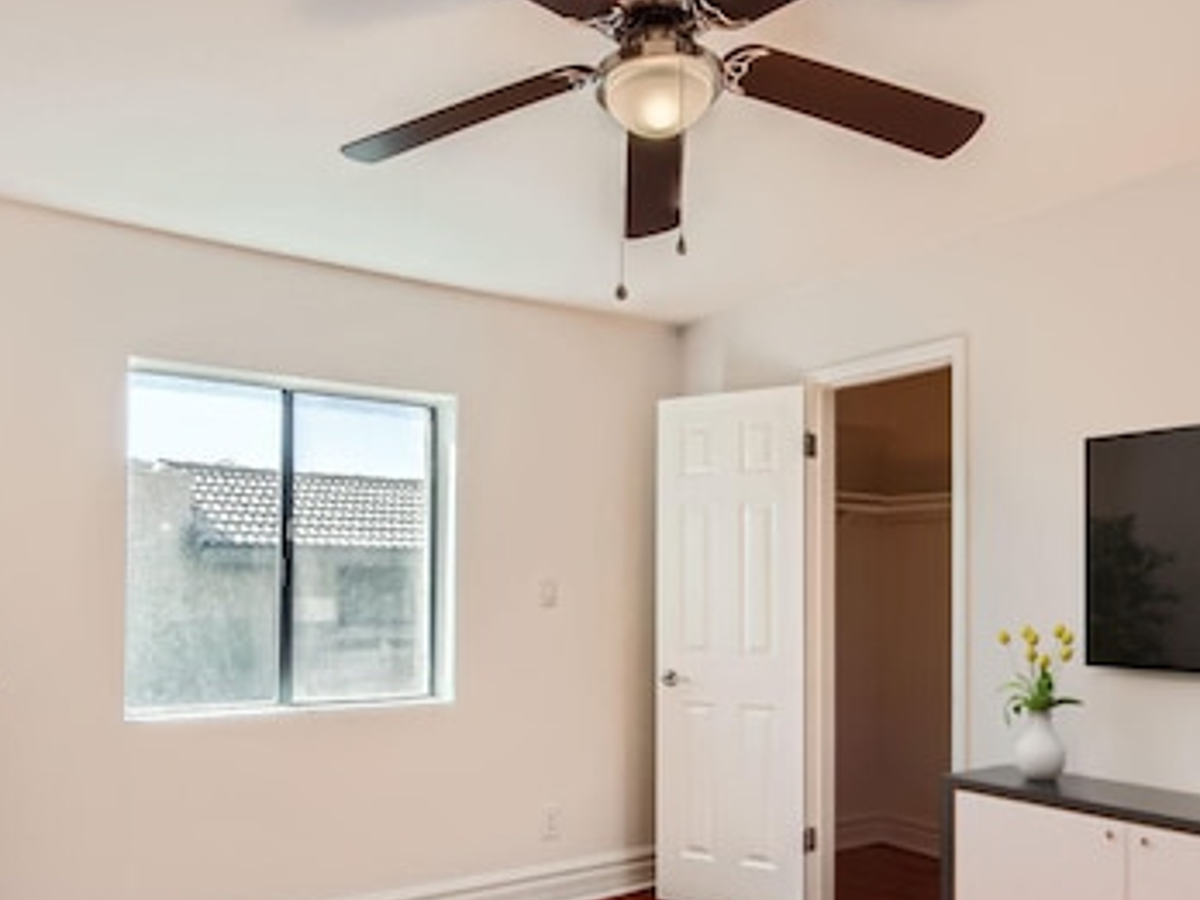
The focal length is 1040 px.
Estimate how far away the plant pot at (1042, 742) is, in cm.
296.7
